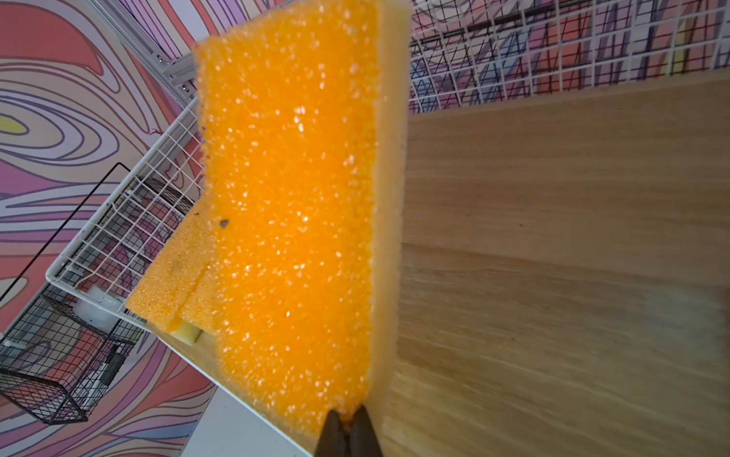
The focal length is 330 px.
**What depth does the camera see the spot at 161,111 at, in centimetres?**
It's 65.1cm away.

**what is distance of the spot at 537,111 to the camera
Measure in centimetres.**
Approximately 17.4cm.

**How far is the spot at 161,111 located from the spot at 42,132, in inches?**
Around 7.8in, point to point.

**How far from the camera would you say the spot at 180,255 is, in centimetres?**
Looks like 21.7cm.

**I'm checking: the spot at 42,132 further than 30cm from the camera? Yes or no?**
yes

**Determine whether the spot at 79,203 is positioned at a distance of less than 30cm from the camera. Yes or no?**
no

